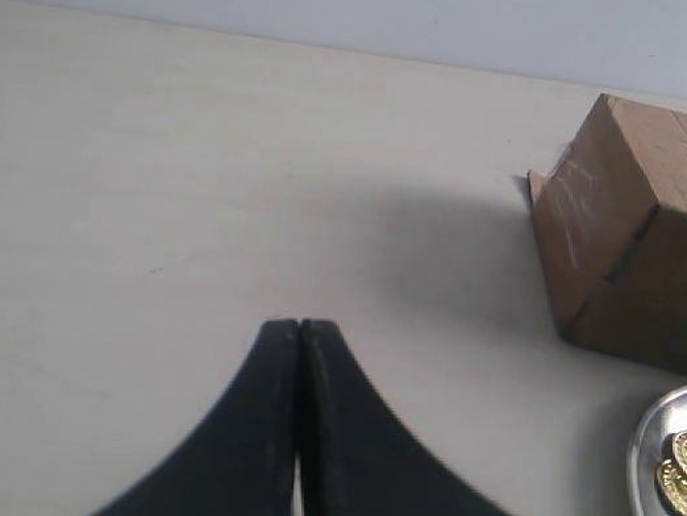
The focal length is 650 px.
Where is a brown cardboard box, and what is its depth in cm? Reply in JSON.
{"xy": [627, 211], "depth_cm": 35.2}
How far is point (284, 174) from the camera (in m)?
0.480
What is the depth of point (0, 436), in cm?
27.9
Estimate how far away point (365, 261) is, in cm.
41.6
